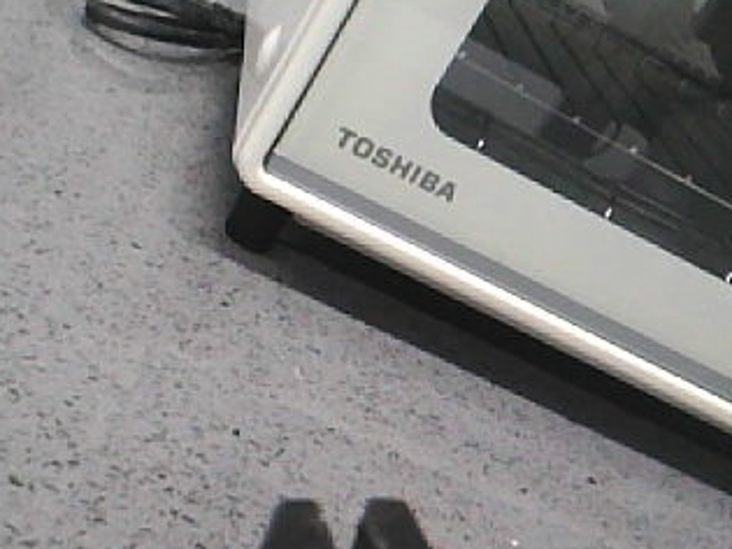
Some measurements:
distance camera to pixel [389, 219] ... 13.8 inches
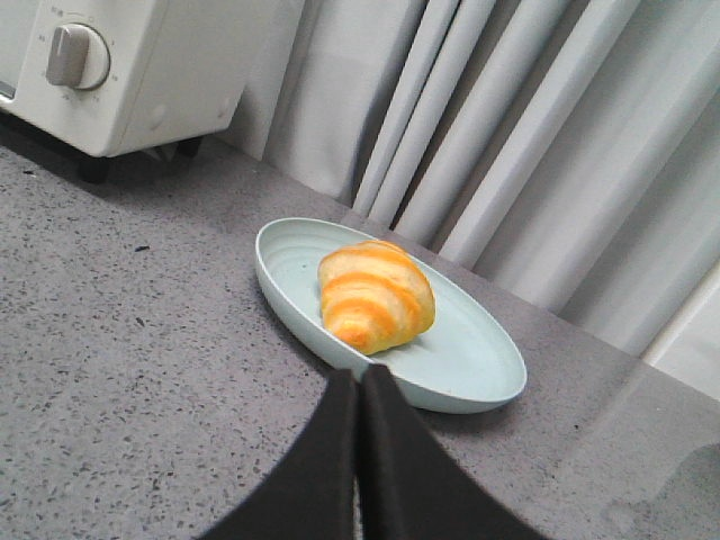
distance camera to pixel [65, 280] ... 10.7 inches
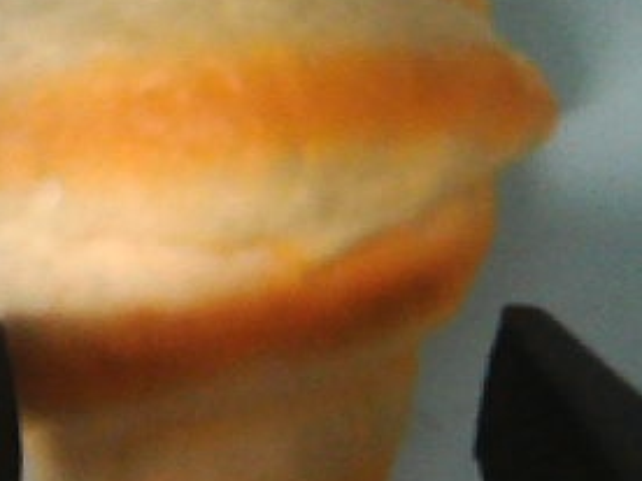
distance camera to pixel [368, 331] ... 5.2 inches
